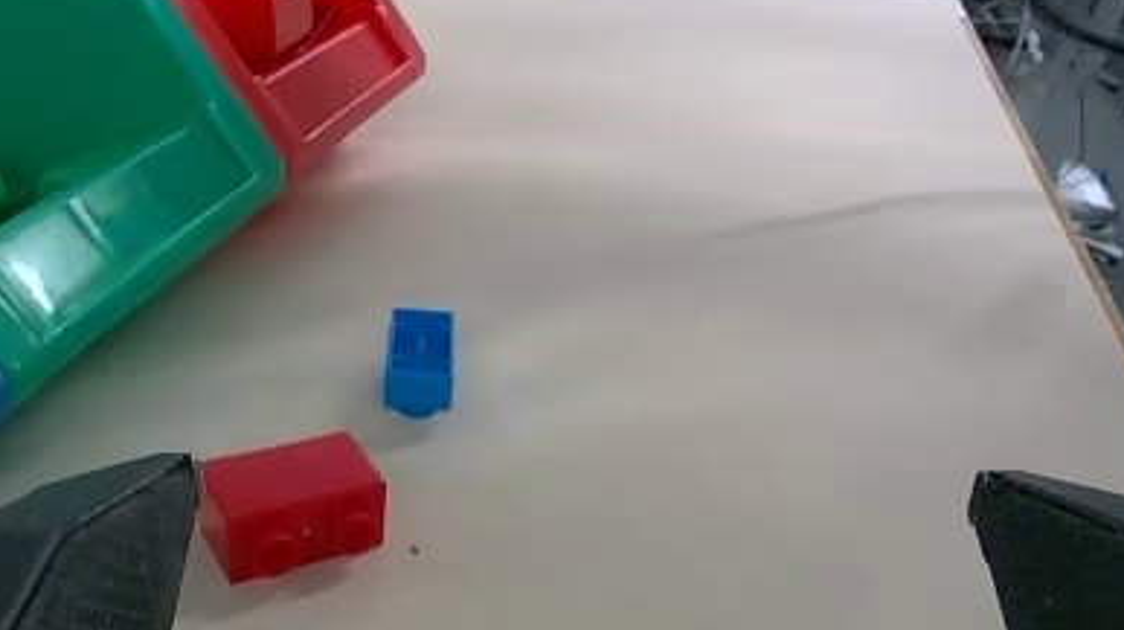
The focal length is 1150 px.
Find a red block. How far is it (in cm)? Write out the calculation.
Pixel: (286, 509)
Edge pixels: (279, 445), (305, 564)
Size in the image = √((305 - 279)² + (564 - 445)²) = 122 px
Real size ≈ 2.4 cm
Distance from the camera = focal length × real size / size in the image = 1150 × 2.4 / 122 = 22.6 cm
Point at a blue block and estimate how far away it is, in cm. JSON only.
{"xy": [422, 358], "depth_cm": 26.4}
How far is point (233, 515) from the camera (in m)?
0.21
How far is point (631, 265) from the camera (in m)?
0.34
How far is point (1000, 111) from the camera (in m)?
0.50
